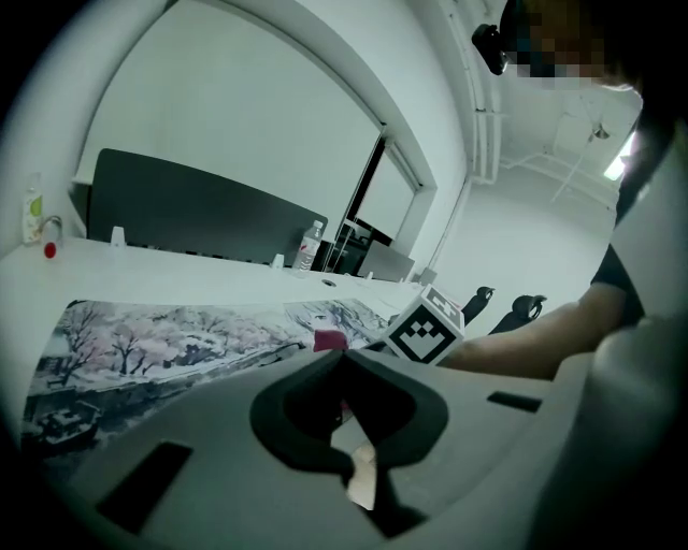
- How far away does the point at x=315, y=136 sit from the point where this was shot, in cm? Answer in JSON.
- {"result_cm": 63.2}
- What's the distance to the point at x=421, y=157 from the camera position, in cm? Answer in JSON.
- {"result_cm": 106.2}
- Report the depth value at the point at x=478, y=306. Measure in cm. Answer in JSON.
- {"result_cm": 148.9}
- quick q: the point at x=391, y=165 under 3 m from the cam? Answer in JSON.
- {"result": true}
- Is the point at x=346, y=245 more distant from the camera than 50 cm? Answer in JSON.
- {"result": true}
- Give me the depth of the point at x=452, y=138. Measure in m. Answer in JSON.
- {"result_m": 1.265}
